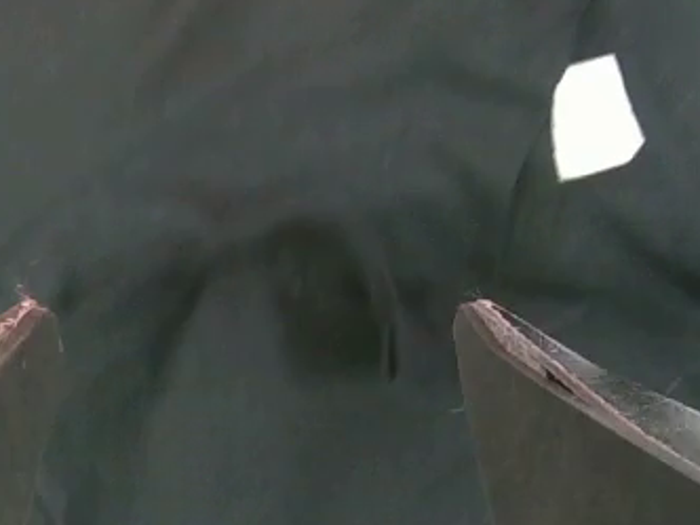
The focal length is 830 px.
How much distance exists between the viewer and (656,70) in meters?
0.258

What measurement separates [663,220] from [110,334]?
0.181 m

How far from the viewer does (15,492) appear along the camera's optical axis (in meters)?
0.125

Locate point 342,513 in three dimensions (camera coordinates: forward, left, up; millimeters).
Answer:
(277, 3, -82)

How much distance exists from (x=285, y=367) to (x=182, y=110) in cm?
9.2

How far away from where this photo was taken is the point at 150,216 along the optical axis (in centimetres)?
27.5

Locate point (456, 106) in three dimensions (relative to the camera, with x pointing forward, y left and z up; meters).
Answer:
(0.264, -0.033, 0.049)

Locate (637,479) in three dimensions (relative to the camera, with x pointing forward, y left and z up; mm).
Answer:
(85, -28, -21)

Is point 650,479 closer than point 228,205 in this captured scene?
Yes

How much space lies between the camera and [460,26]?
261 millimetres

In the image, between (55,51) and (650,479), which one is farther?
(55,51)

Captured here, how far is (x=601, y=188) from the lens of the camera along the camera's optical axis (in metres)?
0.262

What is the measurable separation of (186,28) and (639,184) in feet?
0.498

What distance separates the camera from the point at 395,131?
266 millimetres

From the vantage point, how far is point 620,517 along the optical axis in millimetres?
90

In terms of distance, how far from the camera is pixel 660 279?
10.17 inches

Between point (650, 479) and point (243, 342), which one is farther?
point (243, 342)

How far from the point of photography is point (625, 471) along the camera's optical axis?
88 mm

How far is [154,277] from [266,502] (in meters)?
0.084

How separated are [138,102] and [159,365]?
8.9 cm

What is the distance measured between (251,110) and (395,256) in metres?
0.066
